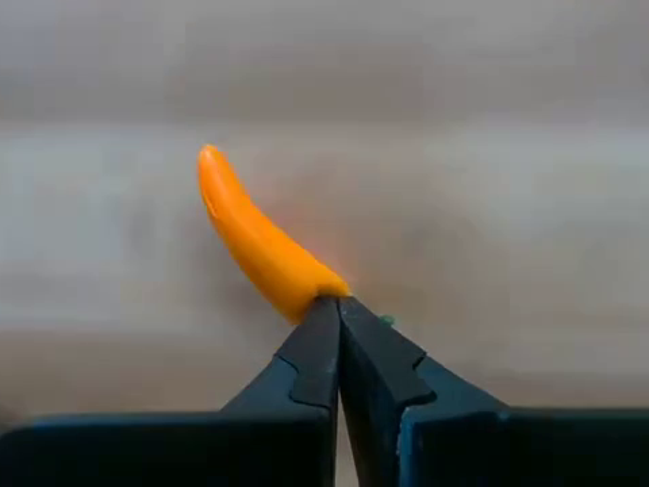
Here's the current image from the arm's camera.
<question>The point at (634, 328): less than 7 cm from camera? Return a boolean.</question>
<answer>False</answer>
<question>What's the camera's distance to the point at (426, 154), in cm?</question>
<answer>9.9</answer>
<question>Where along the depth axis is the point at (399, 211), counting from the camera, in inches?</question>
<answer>4.0</answer>
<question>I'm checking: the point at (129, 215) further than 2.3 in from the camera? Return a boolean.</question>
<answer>True</answer>
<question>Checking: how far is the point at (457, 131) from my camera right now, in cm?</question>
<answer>9.8</answer>
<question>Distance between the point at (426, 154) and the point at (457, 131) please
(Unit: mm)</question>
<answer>8</answer>
